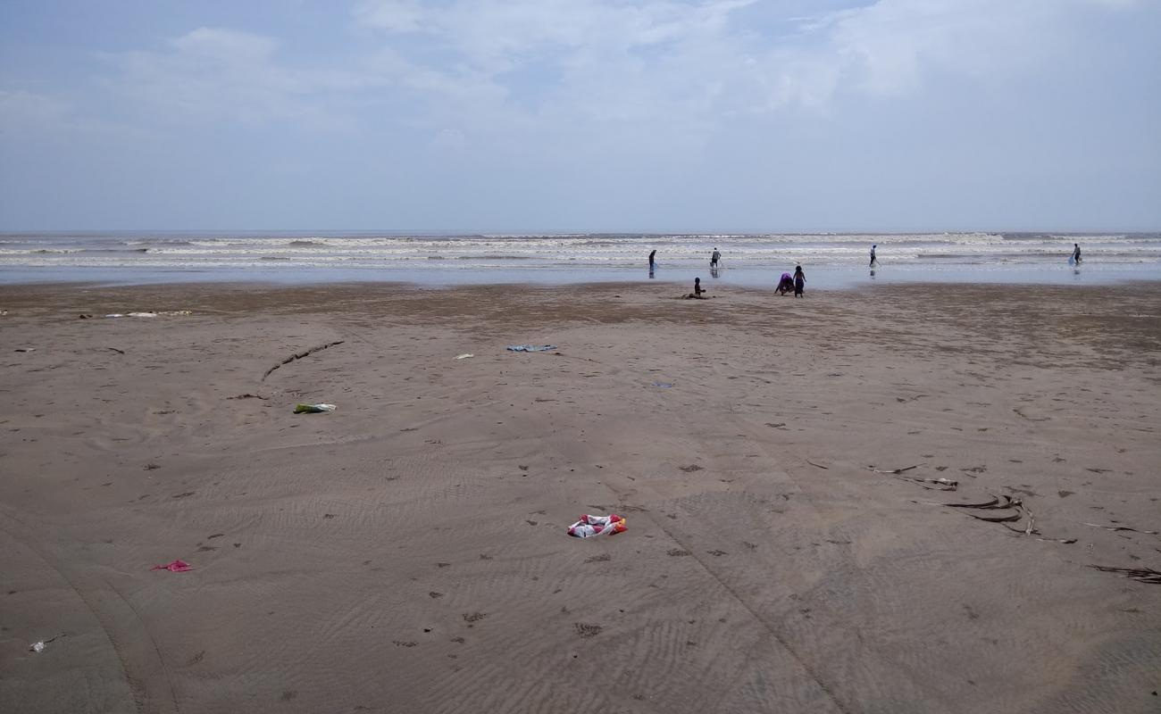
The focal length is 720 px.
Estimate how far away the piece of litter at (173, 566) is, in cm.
493.0
